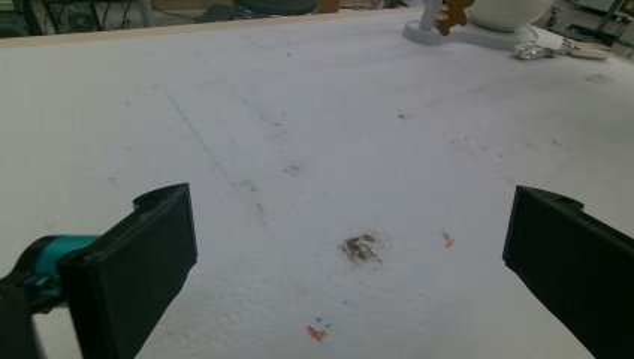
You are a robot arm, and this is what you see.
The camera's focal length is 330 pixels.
<question>Which one is farther, camera-wise: the surface at (350, 247) or the surface at (604, 311)?
[A] the surface at (350, 247)
[B] the surface at (604, 311)</question>
<answer>[A] the surface at (350, 247)</answer>
<question>What is the depth value of the surface at (284, 216)?
[A] 19 cm
[B] 9 cm</question>
<answer>[A] 19 cm</answer>
<question>Pick the nearer of the surface at (250, 344) and the surface at (576, 190).
[A] the surface at (250, 344)
[B] the surface at (576, 190)</question>
<answer>[A] the surface at (250, 344)</answer>
<question>How long would a straight line from the surface at (335, 311) to the surface at (576, 190) be?
[A] 22 cm
[B] 45 cm</question>
<answer>[A] 22 cm</answer>
